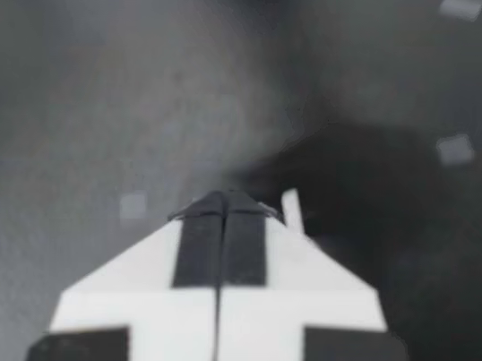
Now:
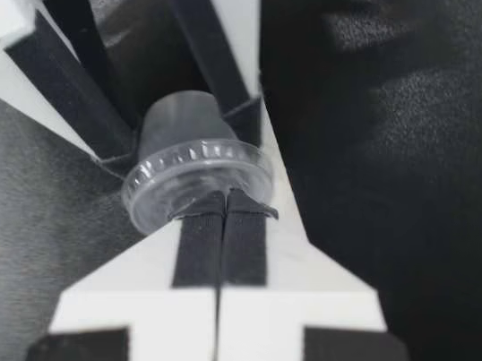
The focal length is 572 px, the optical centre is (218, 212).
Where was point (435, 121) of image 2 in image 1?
[397, 288]
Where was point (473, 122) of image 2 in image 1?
[417, 292]
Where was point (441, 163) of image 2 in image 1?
[397, 310]
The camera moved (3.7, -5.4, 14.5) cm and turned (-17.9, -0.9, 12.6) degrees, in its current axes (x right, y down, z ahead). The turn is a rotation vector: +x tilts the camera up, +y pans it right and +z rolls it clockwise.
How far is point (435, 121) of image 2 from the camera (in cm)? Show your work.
In image 1: (397, 288)
Lens distortion: small
Corrected for the turn = (397, 288) rotated by (17.9, 0.9, -12.6) degrees = (403, 66)
Parallax in y = 66 - 121 = -55 px
Pixels from centre = 66 - 212 = -146 px
Depth = (focal length * move down - pixels from centre * move ahead) / parallax = (572 * (-5.4) - (-146) * 14.5) / (-55) = (-3088.8 - (-2117)) / (-55) = -971.8 / (-55) = 17.7 cm
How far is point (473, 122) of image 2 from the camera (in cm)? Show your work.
In image 1: (417, 292)
Lens distortion: small
Corrected for the turn = (417, 292) rotated by (17.9, 0.9, -12.6) degrees = (424, 65)
Parallax in y = 65 - 122 = -57 px
Pixels from centre = 65 - 212 = -147 px
Depth = (focal length * move down - pixels from centre * move ahead) / parallax = (572 * (-5.4) - (-147) * 14.5) / (-57) = (-3088.8 - (-2131.5)) / (-57) = -957.3 / (-57) = 16.8 cm
